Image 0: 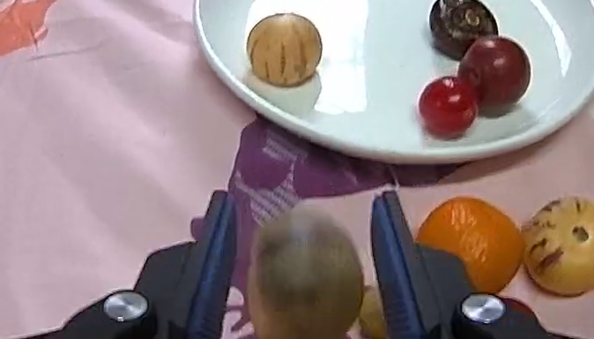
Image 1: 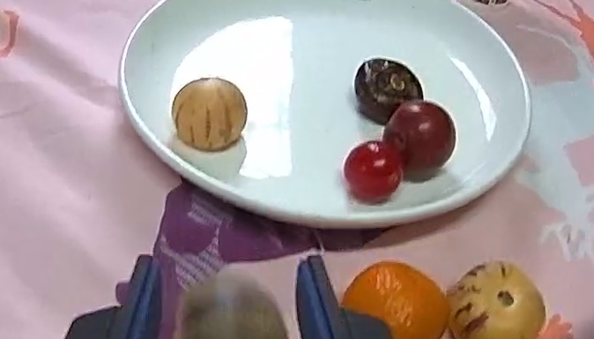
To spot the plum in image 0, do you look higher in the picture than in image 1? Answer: yes
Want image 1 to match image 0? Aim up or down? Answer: down
